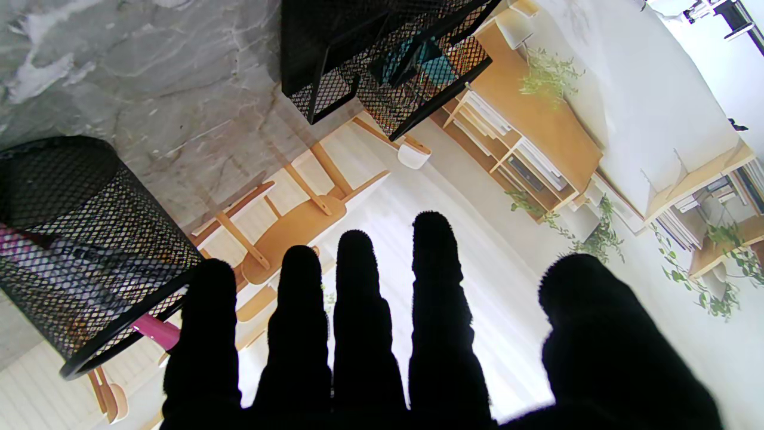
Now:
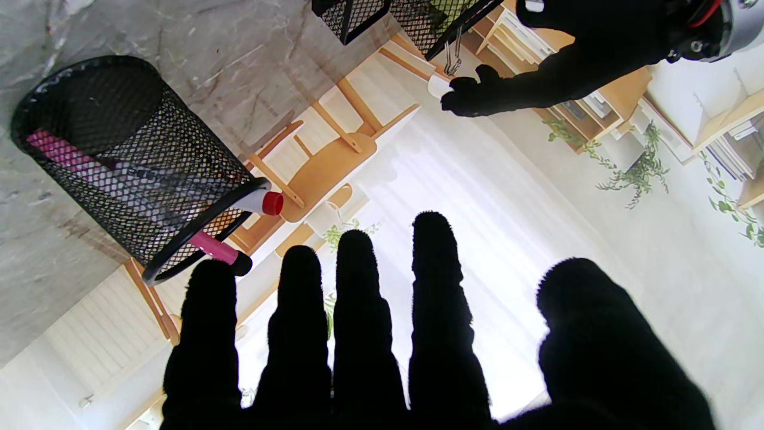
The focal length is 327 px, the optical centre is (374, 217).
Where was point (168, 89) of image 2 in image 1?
[120, 167]
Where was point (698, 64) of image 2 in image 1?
[643, 145]
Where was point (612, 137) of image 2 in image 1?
[569, 209]
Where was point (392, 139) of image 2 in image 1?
[362, 203]
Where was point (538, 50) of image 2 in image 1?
[499, 127]
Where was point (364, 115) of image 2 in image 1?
[335, 179]
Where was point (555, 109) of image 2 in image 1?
[516, 181]
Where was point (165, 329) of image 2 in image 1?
[102, 401]
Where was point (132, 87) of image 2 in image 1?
[80, 166]
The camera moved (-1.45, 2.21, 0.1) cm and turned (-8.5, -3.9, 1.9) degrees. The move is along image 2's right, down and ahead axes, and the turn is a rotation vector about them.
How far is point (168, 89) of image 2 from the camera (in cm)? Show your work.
Match in image 1: (120, 167)
Lens distortion: small
With the camera's turn undone = (120, 167) rotated by (8.5, 3.9, -1.9) degrees = (145, 128)
Parallax in y = 128 − 89 = 39 px
Pixels from centre = 128 − 217 = -89 px
Depth = (focal length × move down − pixels from centre × move ahead) ÷ parallax = (327 × 2.21 − (-89) × 0.1) ÷ 39 = (722.67 − (-8.9)) ÷ 39 = 731.57 ÷ 39 = 18.8 cm
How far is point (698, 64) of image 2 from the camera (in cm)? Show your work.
Match in image 1: (643, 145)
Lens distortion: too large to triangulate
Depth by eye ≈ 59.4 cm
